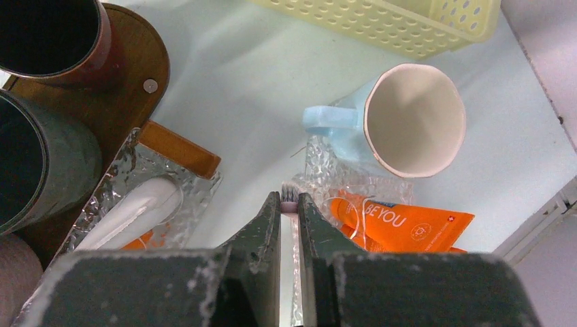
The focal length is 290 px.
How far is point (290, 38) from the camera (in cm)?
30.4
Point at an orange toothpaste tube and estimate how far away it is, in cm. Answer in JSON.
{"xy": [405, 228], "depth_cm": 20.7}
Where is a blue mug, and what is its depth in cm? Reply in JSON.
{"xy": [393, 127], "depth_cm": 27.0}
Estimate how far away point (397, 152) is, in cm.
24.8
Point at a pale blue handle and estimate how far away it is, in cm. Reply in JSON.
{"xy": [325, 118], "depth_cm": 20.4}
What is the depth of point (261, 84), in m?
0.30
